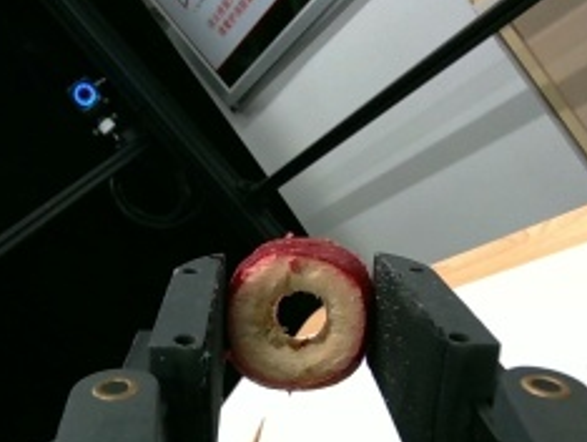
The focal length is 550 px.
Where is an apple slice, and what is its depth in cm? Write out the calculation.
Pixel: (297, 267)
Opposite edges: (301, 239), (301, 388)
Apparent size = 388 − 239 = 149 px
Actual size ≈ 2.9 cm
Depth = focal length × actual size ÷ apparent size = 550 × 2.9 ÷ 149 = 10.7 cm
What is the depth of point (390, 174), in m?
1.69
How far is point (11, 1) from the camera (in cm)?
150.5
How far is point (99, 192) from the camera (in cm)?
153.5
